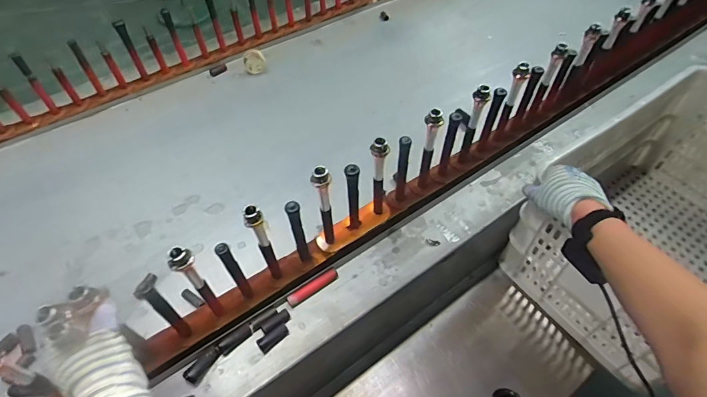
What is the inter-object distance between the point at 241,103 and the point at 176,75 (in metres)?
0.173

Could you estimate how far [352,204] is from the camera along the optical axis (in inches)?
26.26

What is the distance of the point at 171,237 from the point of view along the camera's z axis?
0.719 meters

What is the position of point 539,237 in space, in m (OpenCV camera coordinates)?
(0.352, 0.074, 0.743)

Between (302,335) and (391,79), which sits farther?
(391,79)

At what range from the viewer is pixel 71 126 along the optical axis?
0.898 m

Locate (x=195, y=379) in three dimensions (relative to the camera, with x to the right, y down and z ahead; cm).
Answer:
(-22.3, 25.6, 55.8)

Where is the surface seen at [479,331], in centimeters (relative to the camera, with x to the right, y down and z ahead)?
(25.4, 26.9, 79.7)

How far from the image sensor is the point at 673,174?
3.406 ft

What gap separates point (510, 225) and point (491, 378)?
0.297 m

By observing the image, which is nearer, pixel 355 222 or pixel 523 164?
pixel 355 222

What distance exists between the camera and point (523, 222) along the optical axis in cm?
75.9

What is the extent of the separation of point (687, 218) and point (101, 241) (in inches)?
51.31

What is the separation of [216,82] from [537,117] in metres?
0.829

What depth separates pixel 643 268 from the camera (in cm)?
45.0

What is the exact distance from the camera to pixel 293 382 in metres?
0.718

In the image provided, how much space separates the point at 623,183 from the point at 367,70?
0.775m

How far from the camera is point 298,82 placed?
1107mm

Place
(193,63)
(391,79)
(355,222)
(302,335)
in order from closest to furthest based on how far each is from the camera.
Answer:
(302,335), (355,222), (193,63), (391,79)

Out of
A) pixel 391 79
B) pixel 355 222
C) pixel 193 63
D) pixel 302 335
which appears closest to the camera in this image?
pixel 302 335

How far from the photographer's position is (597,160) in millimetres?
928

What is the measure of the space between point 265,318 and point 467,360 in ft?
1.359

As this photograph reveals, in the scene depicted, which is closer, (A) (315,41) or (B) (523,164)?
(B) (523,164)
